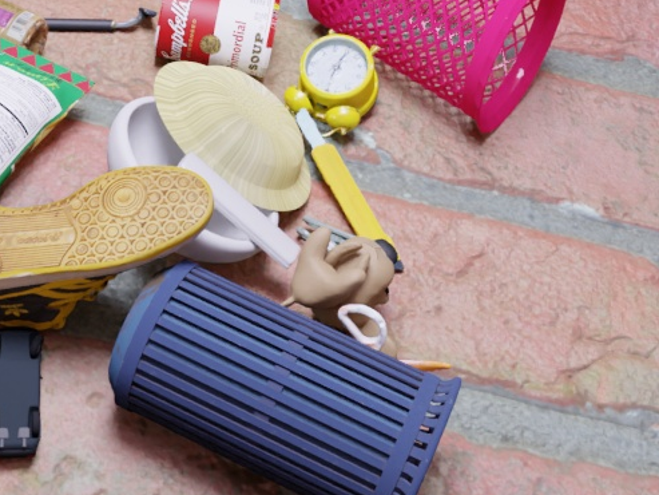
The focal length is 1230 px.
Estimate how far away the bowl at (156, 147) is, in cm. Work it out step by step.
Edges: (123, 105), (233, 263)
Real size across the line of sight ~ 17.2 cm
Size in the image = sqrt((233 - 123)**2 + (263 - 105)**2) = 193 px
Depth = focal length * real size / size in the image = 1230 * 17.2 / 193 = 109.6 cm
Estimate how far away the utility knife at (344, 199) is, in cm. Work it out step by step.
Edges: (301, 108), (396, 269)
Real size across the line of sight ~ 17.9 cm
Size in the image = sqrt((396 - 301)**2 + (269 - 108)**2) = 187 px
Depth = focal length * real size / size in the image = 1230 * 17.9 / 187 = 117.7 cm
